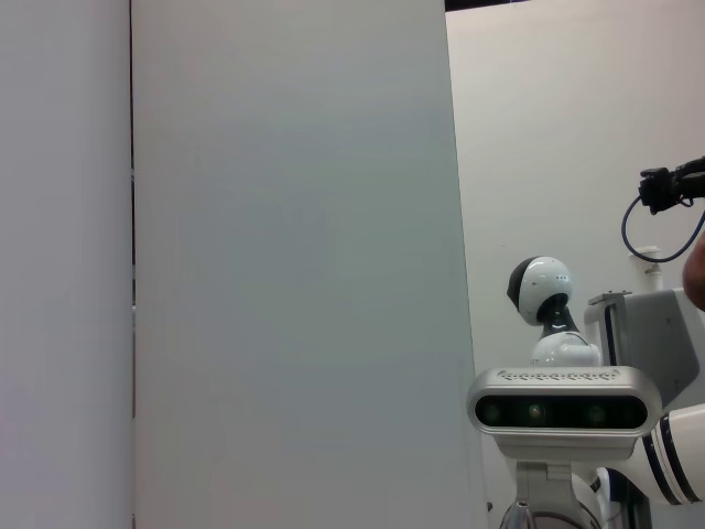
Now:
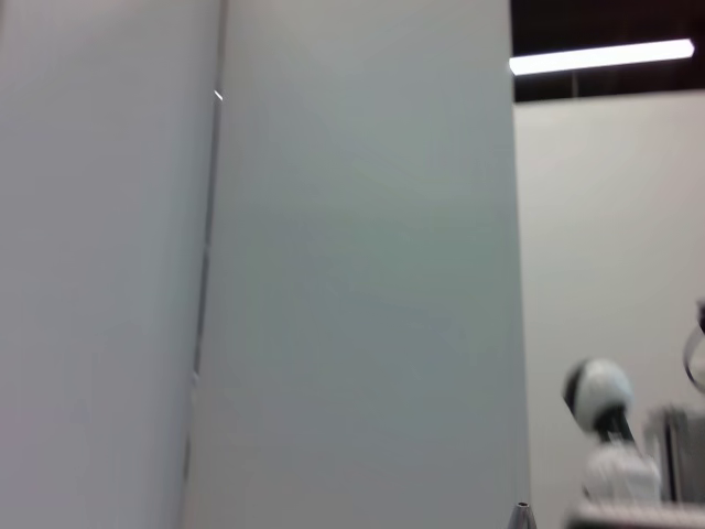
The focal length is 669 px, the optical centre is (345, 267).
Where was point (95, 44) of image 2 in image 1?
out of view
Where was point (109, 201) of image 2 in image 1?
[46, 151]
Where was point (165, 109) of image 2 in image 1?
[101, 53]
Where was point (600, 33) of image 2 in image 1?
out of view
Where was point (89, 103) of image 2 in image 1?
[16, 47]
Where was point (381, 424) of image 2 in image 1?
[345, 365]
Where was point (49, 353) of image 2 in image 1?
out of view
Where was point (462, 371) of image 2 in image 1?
[422, 308]
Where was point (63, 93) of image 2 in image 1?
out of view
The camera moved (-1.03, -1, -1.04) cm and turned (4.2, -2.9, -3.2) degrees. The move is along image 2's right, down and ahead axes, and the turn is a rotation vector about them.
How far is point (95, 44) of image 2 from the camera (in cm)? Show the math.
In image 1: out of view, so can't triangulate
Depth by eye ≈ 67.6 cm
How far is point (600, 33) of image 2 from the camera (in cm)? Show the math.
In image 1: out of view, so can't triangulate
Depth by eye ≈ 378.5 cm
